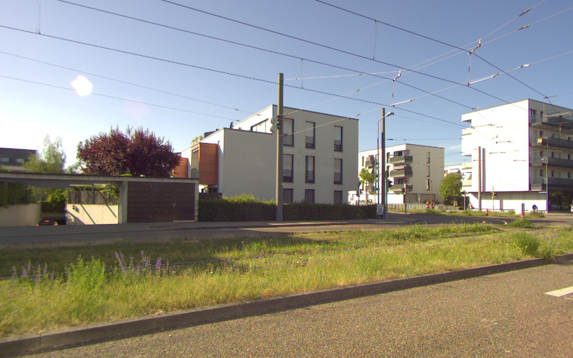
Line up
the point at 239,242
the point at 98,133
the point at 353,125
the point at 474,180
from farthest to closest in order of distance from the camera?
the point at 474,180, the point at 353,125, the point at 98,133, the point at 239,242

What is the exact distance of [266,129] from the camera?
30157 mm

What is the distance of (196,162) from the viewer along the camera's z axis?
2981cm

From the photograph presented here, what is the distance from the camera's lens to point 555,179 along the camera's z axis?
188 ft

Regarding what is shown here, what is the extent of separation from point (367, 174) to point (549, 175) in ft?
95.5

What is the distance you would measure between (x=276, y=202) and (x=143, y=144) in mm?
10966

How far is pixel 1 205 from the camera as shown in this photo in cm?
2134

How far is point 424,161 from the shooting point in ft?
257

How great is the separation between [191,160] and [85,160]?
9133 millimetres

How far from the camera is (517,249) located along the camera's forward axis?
27.6 feet

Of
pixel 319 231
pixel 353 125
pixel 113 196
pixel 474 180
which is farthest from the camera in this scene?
pixel 474 180

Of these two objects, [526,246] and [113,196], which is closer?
[526,246]

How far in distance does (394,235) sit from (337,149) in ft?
66.5

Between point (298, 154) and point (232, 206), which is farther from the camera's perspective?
point (298, 154)

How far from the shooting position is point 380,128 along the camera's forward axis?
33934 mm

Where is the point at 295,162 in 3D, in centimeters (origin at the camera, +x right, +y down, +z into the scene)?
(78, -137, 3037)

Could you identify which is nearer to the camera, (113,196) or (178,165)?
(113,196)

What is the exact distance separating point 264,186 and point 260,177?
80cm

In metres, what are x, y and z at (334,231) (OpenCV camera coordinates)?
(2.08, 2.17, 15.13)

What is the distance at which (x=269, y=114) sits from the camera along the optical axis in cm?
2427

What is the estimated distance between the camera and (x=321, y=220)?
23.2m

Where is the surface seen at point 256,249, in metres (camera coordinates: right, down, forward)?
(-0.83, 1.90, 9.80)

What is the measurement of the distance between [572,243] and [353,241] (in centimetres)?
621
